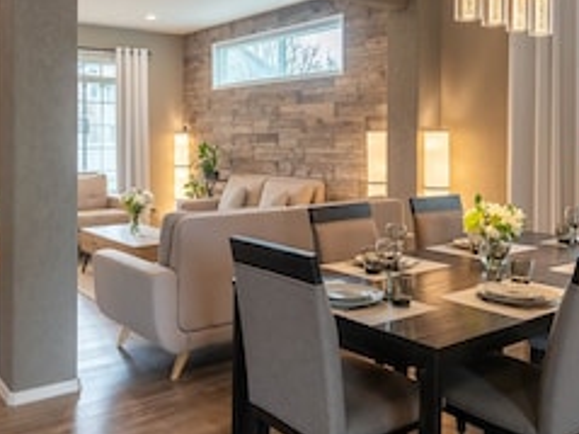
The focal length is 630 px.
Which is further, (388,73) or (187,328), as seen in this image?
(388,73)

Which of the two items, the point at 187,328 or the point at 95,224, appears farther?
the point at 95,224

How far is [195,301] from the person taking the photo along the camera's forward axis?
346cm

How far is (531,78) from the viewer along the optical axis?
4.42 m

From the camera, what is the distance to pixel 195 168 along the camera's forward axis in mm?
8059

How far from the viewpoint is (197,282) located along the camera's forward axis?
344 centimetres

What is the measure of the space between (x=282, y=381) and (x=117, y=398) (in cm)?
147

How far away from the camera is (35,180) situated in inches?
117

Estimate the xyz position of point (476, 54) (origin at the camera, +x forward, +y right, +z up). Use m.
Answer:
(4.91, 1.45, 1.30)

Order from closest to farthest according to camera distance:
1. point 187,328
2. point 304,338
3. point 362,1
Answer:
point 304,338 → point 187,328 → point 362,1

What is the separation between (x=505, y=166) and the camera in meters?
4.82

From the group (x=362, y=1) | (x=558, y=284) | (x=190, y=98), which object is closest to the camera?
(x=558, y=284)

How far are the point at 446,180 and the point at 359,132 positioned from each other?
1166mm

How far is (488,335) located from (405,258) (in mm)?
950

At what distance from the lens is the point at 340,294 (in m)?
2.27

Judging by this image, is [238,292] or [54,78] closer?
[238,292]

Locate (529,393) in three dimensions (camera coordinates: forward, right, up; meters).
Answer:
(2.20, 0.77, -0.56)

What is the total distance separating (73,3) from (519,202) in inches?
128

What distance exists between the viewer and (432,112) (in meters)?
5.14

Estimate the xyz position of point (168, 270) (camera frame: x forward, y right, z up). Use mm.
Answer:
(3395, -663, -267)

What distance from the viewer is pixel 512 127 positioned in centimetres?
453

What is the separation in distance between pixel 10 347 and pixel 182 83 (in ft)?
18.9

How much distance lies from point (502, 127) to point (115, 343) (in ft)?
10.5
